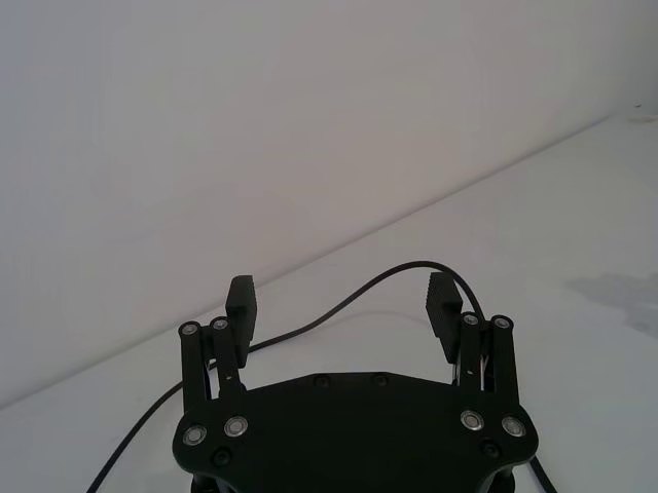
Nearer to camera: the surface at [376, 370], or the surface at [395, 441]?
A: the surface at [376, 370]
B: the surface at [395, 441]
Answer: B
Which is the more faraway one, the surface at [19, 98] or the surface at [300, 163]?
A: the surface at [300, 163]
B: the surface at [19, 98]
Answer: A
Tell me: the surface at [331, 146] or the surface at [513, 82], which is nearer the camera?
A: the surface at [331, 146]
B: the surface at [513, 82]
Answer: A
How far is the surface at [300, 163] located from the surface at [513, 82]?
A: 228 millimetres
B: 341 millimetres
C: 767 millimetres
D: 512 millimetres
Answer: B
